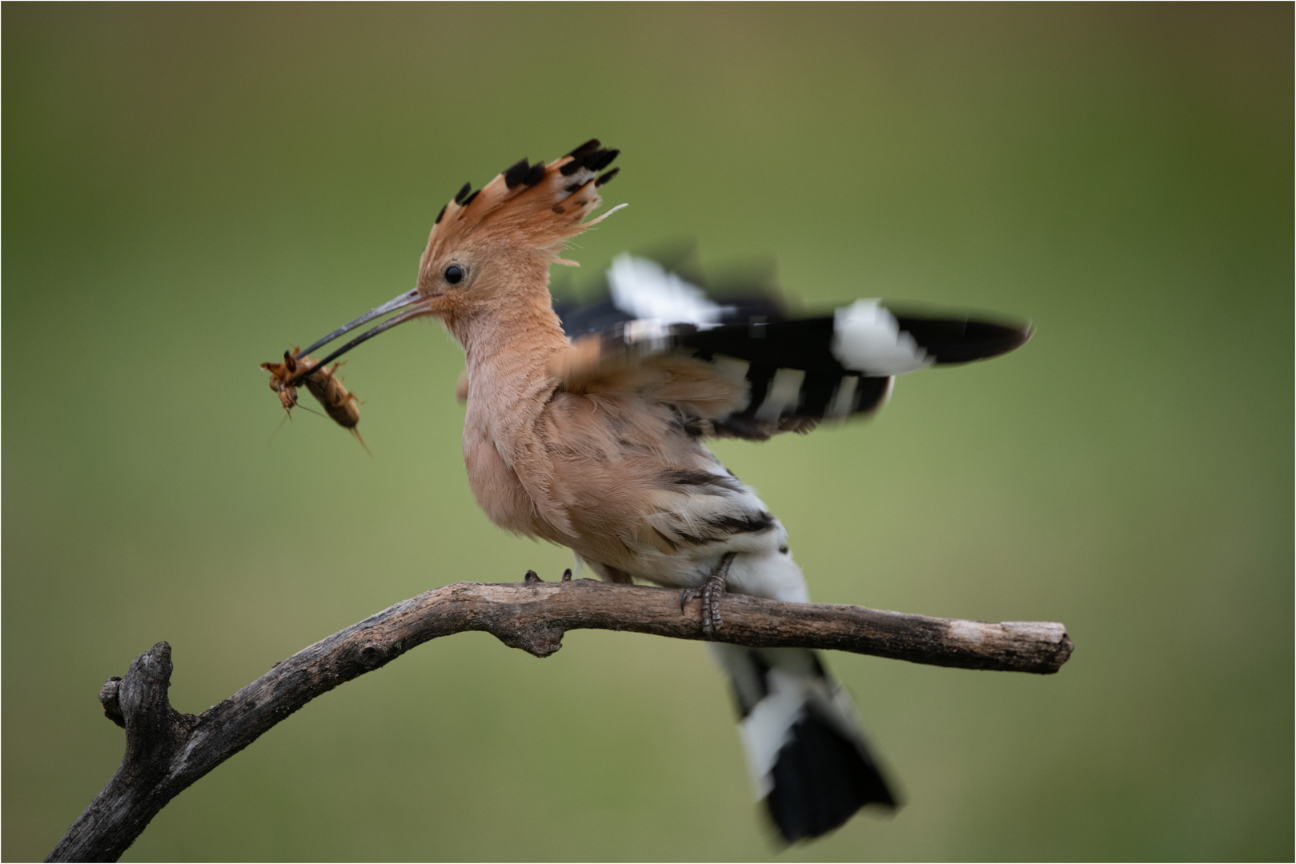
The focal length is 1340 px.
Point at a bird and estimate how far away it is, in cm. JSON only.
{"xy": [647, 434], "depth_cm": 45.3}
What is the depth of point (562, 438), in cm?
44.9
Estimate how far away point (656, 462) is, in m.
0.452
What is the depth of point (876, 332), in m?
0.406
